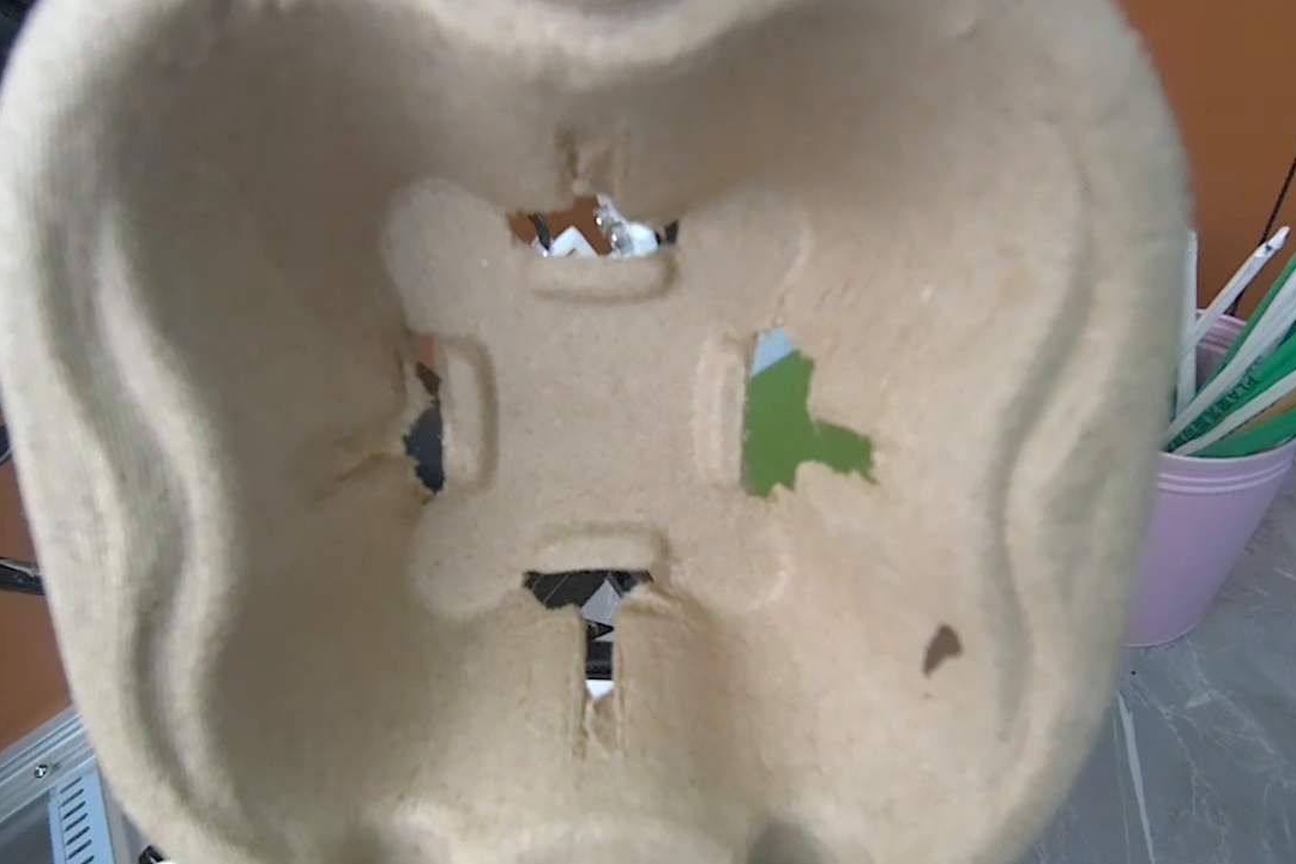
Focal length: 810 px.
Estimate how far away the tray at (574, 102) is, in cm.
7.6
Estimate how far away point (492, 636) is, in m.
0.112
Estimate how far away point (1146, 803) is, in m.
0.430
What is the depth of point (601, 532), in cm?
11.6
